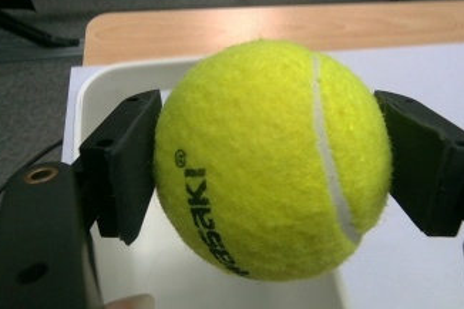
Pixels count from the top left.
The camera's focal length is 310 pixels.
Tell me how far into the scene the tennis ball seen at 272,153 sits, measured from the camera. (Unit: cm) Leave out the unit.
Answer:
6.0
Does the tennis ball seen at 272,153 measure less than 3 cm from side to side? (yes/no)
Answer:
no
